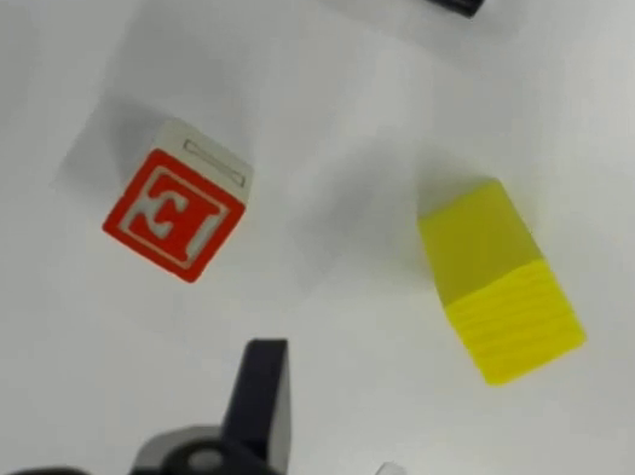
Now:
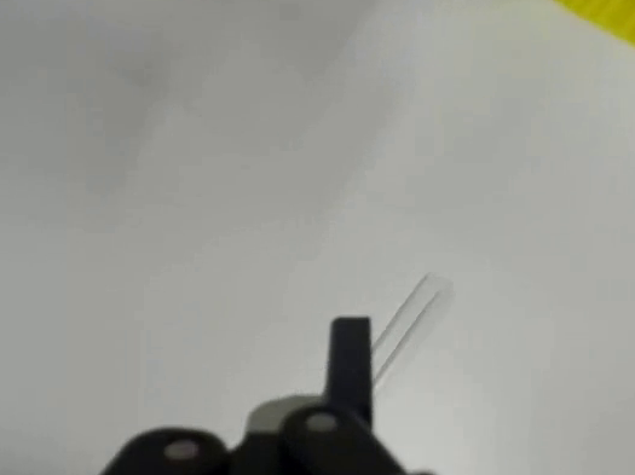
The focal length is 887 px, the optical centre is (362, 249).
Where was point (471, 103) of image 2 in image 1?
[412, 331]
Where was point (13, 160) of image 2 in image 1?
[49, 385]
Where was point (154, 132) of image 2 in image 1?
[160, 360]
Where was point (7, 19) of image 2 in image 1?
[47, 284]
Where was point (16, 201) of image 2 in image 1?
[50, 415]
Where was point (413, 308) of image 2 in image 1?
out of view
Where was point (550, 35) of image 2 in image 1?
hidden
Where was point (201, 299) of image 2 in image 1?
out of view
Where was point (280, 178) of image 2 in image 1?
hidden
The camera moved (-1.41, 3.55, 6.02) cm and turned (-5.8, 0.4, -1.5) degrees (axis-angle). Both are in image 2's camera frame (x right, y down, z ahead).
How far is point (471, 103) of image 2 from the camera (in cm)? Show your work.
In image 1: (412, 331)
Lens distortion: small
With the camera's turn undone = (412, 331) rotated by (5.8, -0.4, 1.5) degrees = (405, 242)
Shift in y = 242 − 103 = 139 px
Pixels from centre = 242 − 249 = -7 px
Depth = (focal length × move down − pixels from centre × move ahead) / shift = (887 × 3.55 − (-7) × 6.02) / 139 = (3148.85 − (-42.14)) / 139 = 3190.99 / 139 = 23.0 cm
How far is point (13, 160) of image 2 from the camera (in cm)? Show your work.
In image 1: (49, 385)
Lens distortion: small
With the camera's turn undone = (49, 385) rotated by (5.8, -0.4, 1.5) degrees = (43, 286)
Shift in y = 286 − 160 = 126 px
Pixels from centre = 286 − 249 = 37 px
Depth = (focal length × move down − pixels from centre × move ahead) / shift = (887 × 3.55 − 37 × 6.02) / 126 = (3148.85 − 222.74) / 126 = 2926.11 / 126 = 23.2 cm
